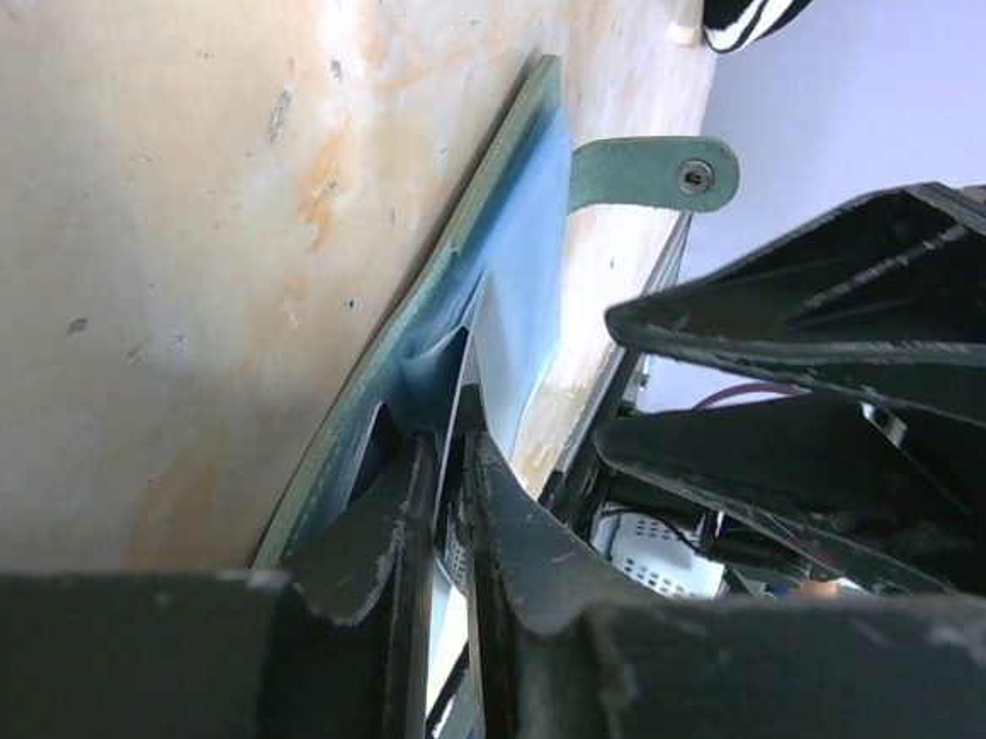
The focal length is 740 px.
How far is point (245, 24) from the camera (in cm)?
7.7
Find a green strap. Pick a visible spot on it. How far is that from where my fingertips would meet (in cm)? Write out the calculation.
Where the fingertips would meet: at (445, 447), depth ≈ 14.9 cm
Green strap: at (651, 172), depth ≈ 20.0 cm
Ahead = object depth − fingertip depth = 20.0 − 14.9 = 5.1 cm
Right of the fingertips ≈ 5.6 cm
Down from the fingertips ≈ -6.8 cm
Total distance = √(ahead² + right² + down²) = √(5.1² + 5.6² + (-6.8)²) = 10.2 cm
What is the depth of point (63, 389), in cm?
6.8
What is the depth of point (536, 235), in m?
0.169
